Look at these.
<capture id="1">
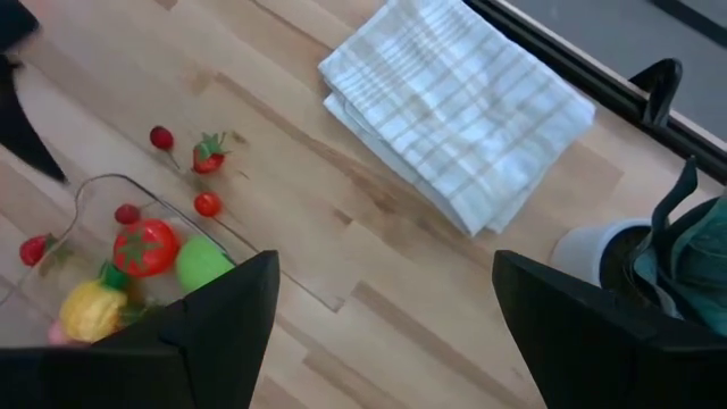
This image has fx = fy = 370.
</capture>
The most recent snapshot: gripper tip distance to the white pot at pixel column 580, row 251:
30 cm
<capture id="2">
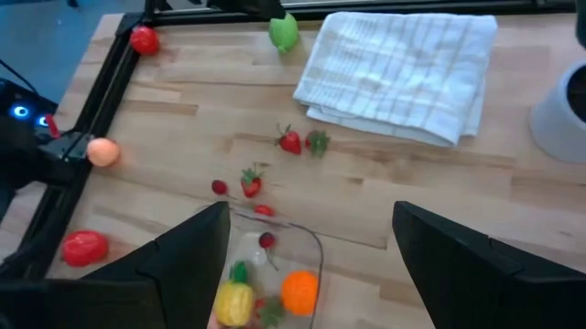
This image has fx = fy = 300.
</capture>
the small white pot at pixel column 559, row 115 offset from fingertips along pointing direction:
21 cm
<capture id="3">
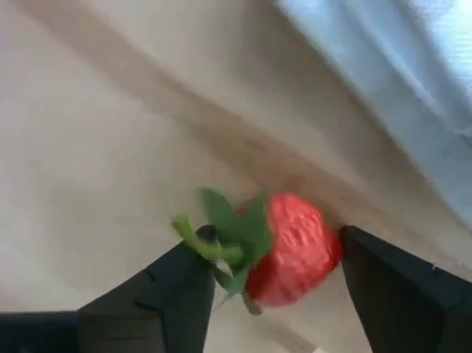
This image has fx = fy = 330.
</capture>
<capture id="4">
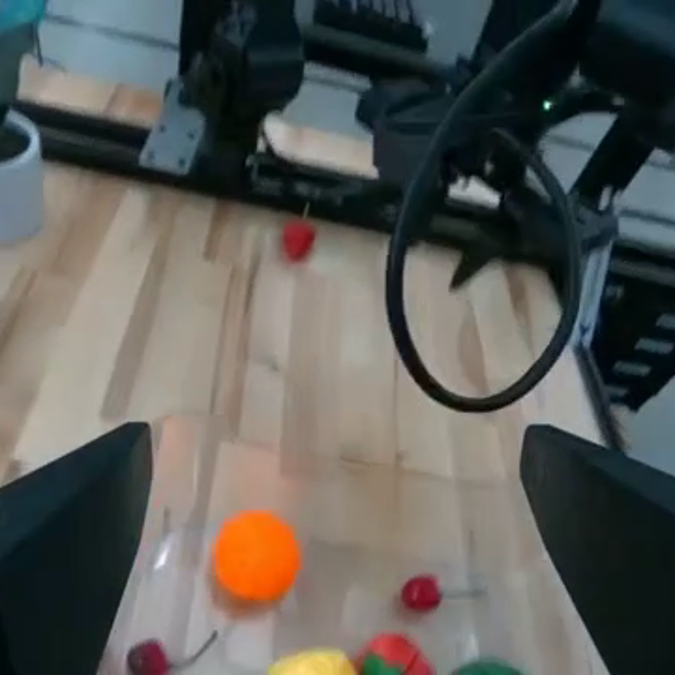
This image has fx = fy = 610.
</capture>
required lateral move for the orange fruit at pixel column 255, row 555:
left
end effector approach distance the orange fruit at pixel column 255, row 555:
19 cm
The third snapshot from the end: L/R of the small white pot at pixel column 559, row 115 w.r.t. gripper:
right
